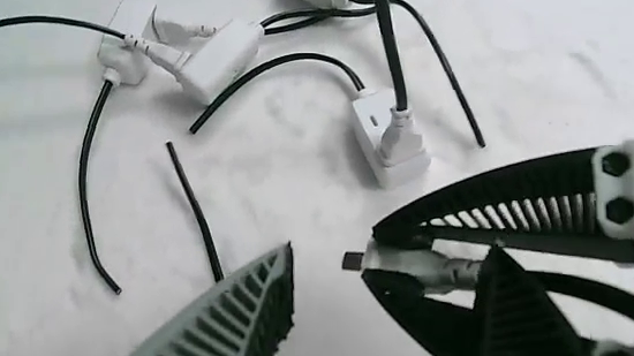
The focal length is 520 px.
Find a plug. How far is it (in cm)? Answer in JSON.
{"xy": [387, 135], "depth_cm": 25.1}
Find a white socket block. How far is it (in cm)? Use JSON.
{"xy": [372, 108], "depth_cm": 27.6}
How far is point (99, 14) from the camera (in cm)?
34.6
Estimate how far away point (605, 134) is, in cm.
28.1
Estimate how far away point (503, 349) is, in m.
0.089
